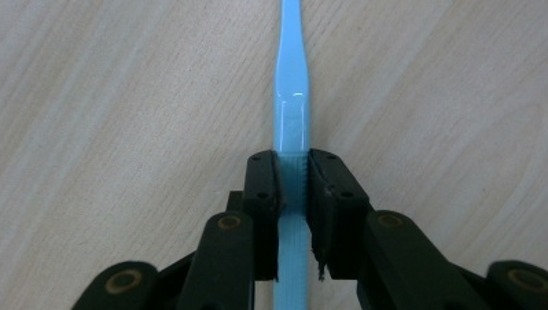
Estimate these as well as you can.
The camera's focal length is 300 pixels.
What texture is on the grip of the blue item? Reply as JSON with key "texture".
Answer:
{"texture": "ridged"}
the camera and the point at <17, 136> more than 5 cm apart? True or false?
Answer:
True.
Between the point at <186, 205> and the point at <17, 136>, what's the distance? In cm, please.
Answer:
6.8
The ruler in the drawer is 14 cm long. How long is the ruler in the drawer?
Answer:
The ruler in the drawer is 14 cm long.
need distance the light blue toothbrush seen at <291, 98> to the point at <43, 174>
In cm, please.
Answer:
10.0
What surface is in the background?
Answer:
Pale wood-grain surface
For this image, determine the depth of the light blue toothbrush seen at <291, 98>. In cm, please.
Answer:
9.9
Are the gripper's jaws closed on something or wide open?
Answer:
The jaws are closed on a blue handle.
